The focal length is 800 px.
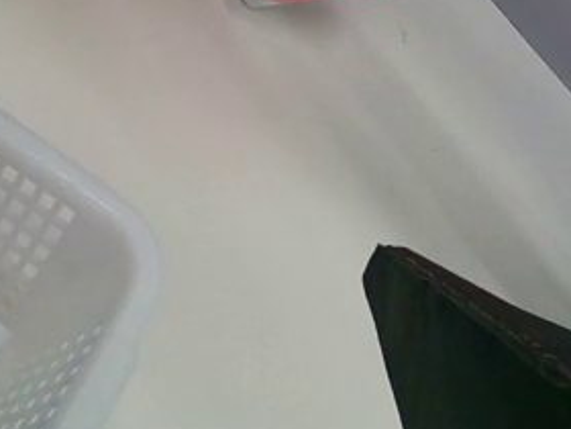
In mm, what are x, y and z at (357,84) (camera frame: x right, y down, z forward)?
(57, -106, 663)

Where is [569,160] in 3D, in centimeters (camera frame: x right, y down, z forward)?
(25.2, -5.0, 76.2)

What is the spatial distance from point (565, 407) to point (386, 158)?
550mm

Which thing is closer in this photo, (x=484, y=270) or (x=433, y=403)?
(x=433, y=403)

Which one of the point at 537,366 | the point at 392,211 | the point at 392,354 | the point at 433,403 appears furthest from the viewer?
the point at 392,211

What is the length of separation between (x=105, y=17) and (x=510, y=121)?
38.5cm

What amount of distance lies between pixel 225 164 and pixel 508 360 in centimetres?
44.8

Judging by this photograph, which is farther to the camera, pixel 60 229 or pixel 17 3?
pixel 17 3

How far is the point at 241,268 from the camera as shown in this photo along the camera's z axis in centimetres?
50.0

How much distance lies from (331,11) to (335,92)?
100 mm

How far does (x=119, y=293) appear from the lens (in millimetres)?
334

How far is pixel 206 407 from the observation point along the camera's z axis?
0.438 meters

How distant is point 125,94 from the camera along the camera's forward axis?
524mm

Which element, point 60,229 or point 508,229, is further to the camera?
point 508,229

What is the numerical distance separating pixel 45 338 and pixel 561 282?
1.437 ft

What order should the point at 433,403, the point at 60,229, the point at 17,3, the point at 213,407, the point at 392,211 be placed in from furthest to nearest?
1. the point at 392,211
2. the point at 17,3
3. the point at 213,407
4. the point at 60,229
5. the point at 433,403

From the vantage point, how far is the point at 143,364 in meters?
0.431

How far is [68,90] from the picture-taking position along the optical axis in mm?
501

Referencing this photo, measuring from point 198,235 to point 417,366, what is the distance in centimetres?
37.3

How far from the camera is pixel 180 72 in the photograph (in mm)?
563

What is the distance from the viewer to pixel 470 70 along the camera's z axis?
2.494 ft

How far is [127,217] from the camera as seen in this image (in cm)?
34.9

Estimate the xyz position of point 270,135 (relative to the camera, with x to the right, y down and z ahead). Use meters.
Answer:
(-0.012, -0.057, 0.576)
